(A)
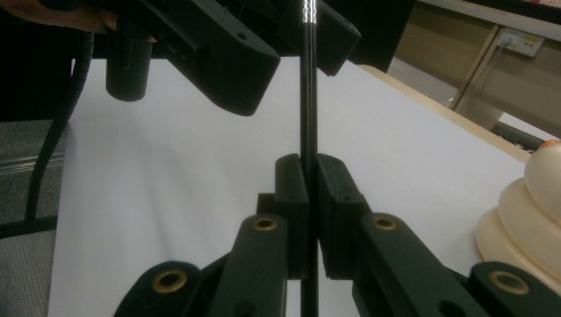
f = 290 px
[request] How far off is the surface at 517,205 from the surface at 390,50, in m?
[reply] about 0.985 metres
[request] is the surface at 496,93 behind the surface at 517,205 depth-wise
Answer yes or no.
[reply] yes
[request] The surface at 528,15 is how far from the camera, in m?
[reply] about 0.787 metres
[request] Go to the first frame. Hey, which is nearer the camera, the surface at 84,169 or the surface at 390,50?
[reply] the surface at 84,169
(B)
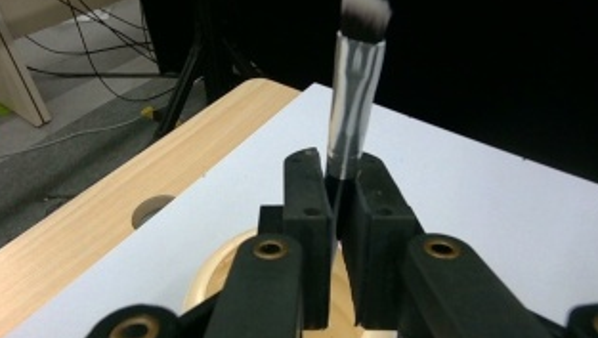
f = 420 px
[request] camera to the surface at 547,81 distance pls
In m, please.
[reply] about 0.763 metres
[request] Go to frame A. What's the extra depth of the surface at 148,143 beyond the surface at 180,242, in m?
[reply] about 0.086 metres
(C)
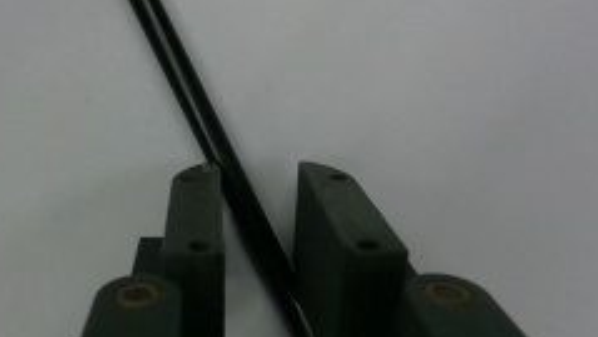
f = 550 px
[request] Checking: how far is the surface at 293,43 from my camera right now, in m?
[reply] about 0.111 metres
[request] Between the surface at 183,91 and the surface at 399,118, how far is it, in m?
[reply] about 0.044 metres
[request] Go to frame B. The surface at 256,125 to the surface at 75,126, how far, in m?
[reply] about 1.303 metres
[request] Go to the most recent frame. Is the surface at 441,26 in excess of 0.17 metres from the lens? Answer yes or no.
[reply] no
